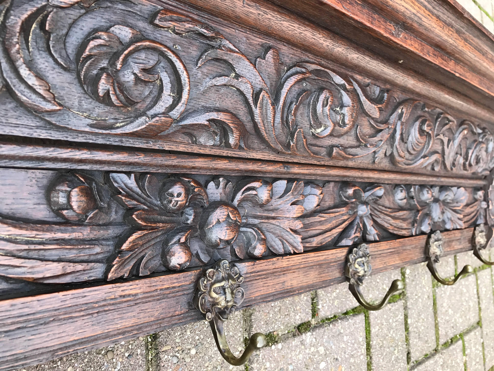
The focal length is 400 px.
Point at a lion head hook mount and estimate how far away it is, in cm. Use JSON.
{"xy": [223, 304], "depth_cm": 35.0}
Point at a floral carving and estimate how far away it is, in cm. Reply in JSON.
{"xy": [157, 221], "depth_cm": 33.2}
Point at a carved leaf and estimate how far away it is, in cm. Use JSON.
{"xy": [209, 129], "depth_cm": 35.2}
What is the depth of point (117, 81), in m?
0.304
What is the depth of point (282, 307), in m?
0.513
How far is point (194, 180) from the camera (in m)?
0.347
